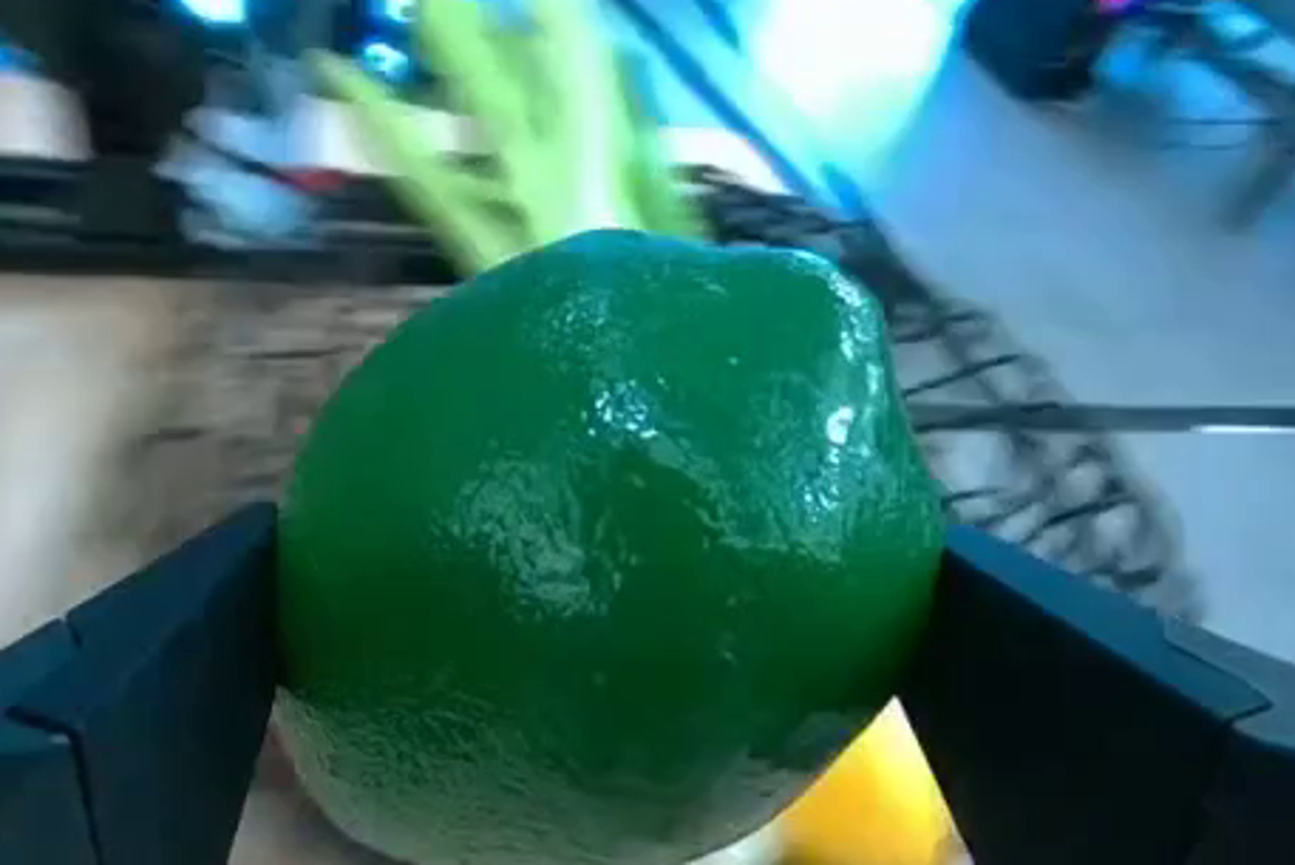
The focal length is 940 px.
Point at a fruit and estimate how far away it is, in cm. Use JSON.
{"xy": [324, 596], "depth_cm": 8.8}
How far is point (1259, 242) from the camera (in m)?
2.424
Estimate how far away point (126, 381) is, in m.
0.376
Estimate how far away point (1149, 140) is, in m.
2.751
